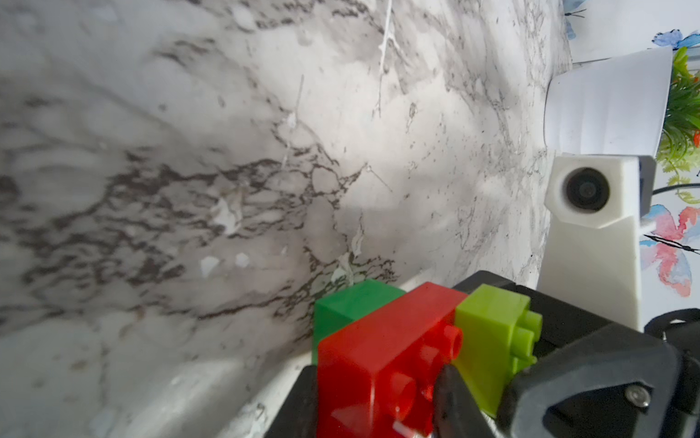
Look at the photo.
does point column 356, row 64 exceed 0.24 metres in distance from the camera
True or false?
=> false
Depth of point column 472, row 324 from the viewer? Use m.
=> roughly 0.096 metres
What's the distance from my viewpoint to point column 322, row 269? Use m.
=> roughly 0.109 metres
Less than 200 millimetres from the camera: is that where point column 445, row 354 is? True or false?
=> true
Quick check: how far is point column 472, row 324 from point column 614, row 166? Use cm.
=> roughly 9.3 centimetres
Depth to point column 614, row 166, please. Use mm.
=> roughly 122 millimetres
